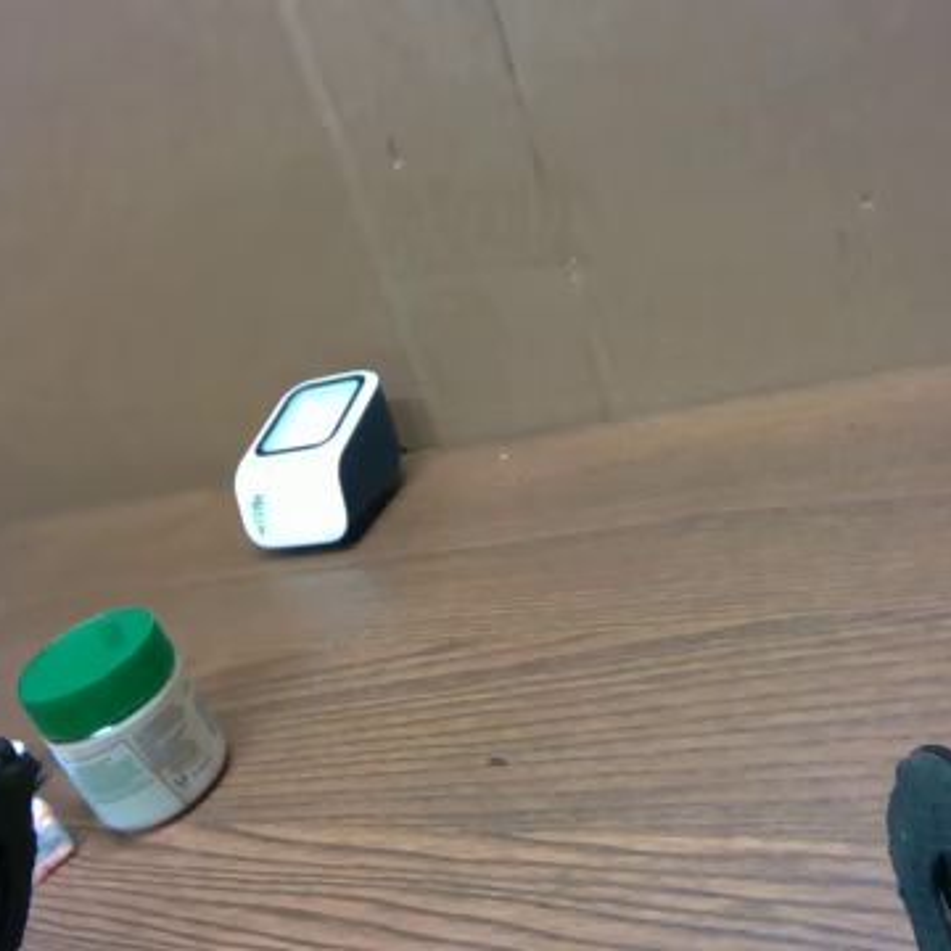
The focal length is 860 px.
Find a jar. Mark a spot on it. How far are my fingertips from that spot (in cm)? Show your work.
Where the fingertips would meet: at (481, 786), depth ≈ 9.5 cm
Jar: at (106, 696), depth ≈ 36.6 cm
Forward = object depth − fingertip depth = 36.6 − 9.5 = 27.1 cm
Right of the fingertips ≈ -16.1 cm
Down from the fingertips ≈ 6.1 cm
Total distance = √(forward² + right² + down²) = √(27.1² + (-16.1)² + 6.1²) = 32.1 cm
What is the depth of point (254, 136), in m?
0.636
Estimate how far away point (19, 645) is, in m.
0.624
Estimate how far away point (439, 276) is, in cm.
64.2
